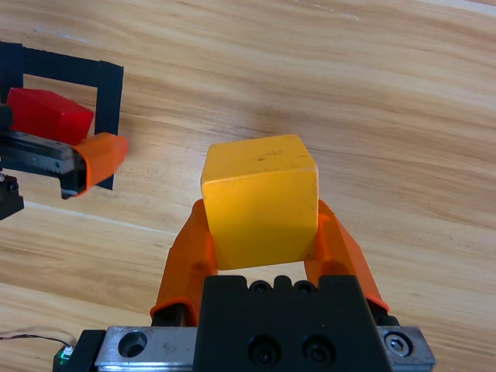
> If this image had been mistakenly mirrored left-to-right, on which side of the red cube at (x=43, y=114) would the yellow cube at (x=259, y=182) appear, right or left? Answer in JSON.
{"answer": "left"}
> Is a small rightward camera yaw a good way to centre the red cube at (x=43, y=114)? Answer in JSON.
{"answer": "no"}
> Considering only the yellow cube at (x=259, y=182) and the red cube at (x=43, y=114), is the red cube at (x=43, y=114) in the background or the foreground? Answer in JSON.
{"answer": "the background"}
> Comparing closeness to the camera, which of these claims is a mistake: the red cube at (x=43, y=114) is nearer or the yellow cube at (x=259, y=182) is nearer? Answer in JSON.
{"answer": "the red cube is nearer"}
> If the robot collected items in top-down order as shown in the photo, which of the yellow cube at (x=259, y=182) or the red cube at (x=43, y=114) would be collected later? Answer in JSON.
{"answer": "the yellow cube"}
